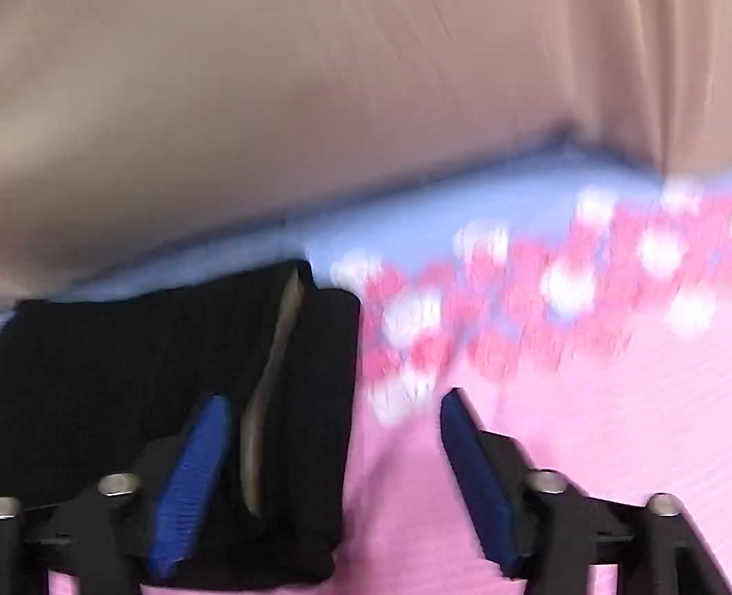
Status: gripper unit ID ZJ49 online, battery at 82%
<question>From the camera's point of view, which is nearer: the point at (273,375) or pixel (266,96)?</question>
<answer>point at (273,375)</answer>
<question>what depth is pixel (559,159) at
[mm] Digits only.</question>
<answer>308</answer>
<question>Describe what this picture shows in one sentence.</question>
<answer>A gripper with blue pads on its jaws is over a black item, possibly folded fabric, lying on a pink and blue patterned surface, with tan cloth-like material across the top.</answer>
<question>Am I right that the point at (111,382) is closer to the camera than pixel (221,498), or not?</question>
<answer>No.</answer>
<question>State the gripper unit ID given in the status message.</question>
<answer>ZJ49</answer>
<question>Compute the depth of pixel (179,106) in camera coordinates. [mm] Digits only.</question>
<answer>200</answer>
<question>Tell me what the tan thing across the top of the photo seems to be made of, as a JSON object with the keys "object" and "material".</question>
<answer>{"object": "tan thing across the top", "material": "fabric"}</answer>
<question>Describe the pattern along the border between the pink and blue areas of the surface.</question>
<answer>clustered pink and white blotches, like flowers</answer>
